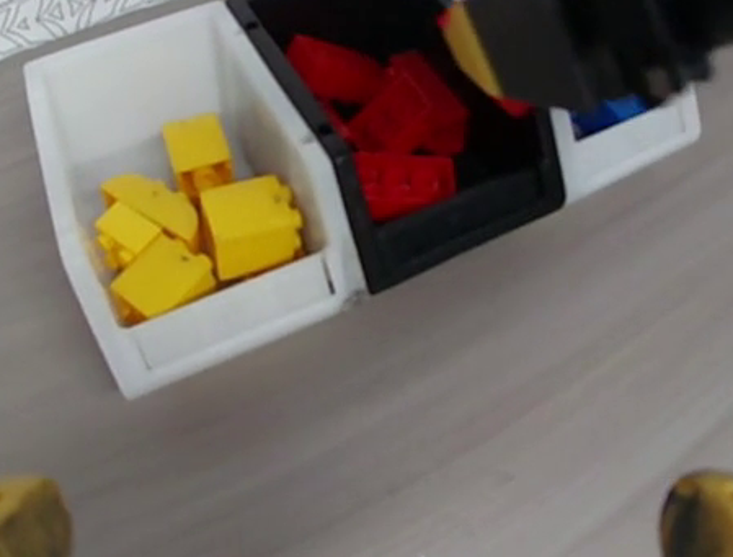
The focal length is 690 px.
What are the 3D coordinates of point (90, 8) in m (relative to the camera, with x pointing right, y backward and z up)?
(-0.223, -0.482, 0.211)

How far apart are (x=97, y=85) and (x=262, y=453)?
0.709 feet

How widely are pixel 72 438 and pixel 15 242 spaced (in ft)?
0.421

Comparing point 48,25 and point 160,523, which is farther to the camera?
point 48,25

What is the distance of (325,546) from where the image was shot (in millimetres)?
276

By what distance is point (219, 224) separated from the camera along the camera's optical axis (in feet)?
1.009

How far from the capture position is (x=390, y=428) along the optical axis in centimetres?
30.8

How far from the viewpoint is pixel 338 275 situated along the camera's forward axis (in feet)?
0.996

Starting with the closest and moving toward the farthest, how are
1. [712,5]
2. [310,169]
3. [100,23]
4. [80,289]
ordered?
[712,5]
[80,289]
[310,169]
[100,23]

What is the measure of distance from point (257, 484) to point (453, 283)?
143mm

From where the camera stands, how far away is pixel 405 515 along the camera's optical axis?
0.286 meters

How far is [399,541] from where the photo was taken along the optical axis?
10.97 inches

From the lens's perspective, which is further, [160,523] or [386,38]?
[386,38]

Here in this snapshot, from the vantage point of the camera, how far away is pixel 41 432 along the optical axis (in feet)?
0.960

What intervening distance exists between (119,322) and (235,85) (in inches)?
5.79

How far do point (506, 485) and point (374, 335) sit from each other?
0.322ft

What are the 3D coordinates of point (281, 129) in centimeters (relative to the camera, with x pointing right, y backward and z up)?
(-3.9, -30.5, 6.7)

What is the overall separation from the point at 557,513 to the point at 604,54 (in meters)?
0.199

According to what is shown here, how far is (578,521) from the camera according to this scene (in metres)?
0.284

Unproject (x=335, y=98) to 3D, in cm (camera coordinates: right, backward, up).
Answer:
(-1.8, -38.9, 10.5)

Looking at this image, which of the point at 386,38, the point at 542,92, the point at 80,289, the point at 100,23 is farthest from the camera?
the point at 100,23

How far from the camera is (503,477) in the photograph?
11.65 inches

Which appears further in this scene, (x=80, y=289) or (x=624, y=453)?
(x=624, y=453)
